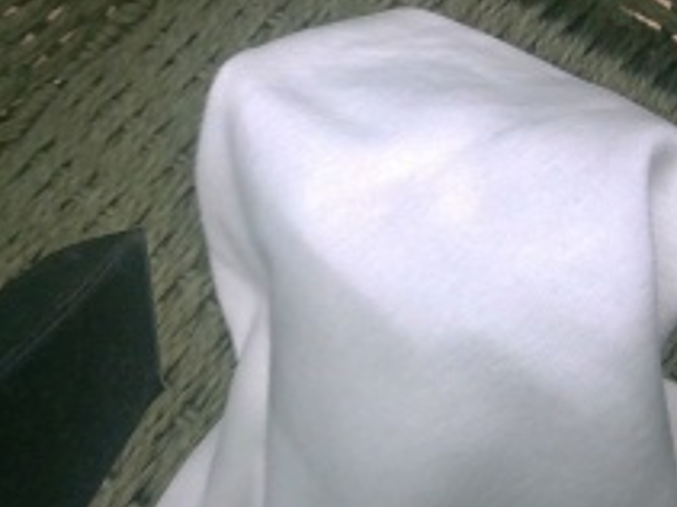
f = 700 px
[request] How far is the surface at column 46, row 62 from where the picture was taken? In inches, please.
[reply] ~7.9 in.
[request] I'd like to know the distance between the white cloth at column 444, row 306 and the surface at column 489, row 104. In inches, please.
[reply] ~1.5 in.
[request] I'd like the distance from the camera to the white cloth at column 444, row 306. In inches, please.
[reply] ~4.0 in.
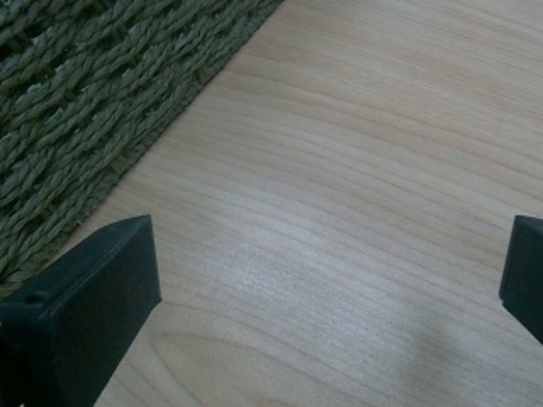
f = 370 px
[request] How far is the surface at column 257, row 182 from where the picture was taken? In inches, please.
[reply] ~5.8 in.
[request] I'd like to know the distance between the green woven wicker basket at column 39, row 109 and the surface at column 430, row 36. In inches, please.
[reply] ~6.9 in.
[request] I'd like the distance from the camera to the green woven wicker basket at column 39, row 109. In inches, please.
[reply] ~4.3 in.
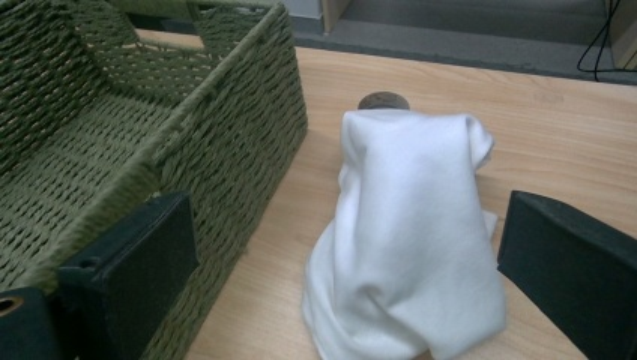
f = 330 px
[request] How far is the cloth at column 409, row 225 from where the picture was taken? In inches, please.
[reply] ~6.8 in.
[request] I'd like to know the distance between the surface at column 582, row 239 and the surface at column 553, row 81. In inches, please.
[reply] ~13.0 in.
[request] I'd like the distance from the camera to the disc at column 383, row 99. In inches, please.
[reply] ~13.0 in.
